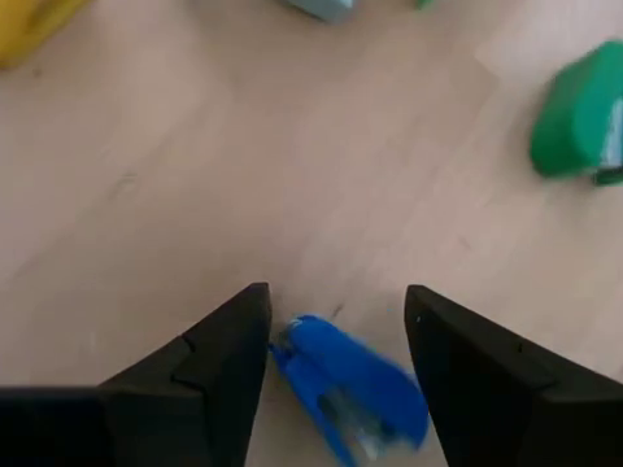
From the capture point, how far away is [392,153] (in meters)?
0.12

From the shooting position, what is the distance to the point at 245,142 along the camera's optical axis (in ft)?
0.37

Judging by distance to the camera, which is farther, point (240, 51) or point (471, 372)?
point (240, 51)

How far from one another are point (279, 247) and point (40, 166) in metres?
0.06

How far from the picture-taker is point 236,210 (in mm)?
111

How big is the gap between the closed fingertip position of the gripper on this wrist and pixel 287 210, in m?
0.03

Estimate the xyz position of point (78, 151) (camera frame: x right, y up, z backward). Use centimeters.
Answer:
(-6.0, 2.1, -10.6)

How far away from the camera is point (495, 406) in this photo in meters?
0.07

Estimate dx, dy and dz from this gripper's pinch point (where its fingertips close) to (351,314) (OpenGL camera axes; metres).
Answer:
(0.003, -0.003, -0.004)

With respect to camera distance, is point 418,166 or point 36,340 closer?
point 36,340

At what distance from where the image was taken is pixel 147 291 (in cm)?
10.4

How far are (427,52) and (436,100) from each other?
0.60 inches

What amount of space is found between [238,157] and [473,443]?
8.4 centimetres

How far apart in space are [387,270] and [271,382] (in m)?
0.04

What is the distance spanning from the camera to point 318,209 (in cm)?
11.5

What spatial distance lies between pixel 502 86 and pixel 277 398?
0.11 meters

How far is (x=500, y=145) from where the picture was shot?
5.02 inches

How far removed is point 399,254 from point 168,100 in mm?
75

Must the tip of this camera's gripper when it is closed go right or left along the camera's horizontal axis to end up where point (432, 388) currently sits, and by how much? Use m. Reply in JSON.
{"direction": "right", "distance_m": 0.018}

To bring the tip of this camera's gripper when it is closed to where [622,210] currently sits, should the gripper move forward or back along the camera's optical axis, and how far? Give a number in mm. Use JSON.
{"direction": "forward", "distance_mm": 23}

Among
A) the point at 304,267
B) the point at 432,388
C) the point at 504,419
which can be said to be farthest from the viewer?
the point at 304,267

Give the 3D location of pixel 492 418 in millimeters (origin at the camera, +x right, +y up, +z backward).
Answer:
(29, -30, -68)

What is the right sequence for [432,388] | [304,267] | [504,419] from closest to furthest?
[504,419] → [432,388] → [304,267]

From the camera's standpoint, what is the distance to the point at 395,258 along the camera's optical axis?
117mm

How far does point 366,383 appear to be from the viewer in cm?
10.1

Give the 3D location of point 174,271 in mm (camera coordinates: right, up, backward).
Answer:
(-35, -10, -106)

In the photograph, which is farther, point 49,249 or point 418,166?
point 418,166
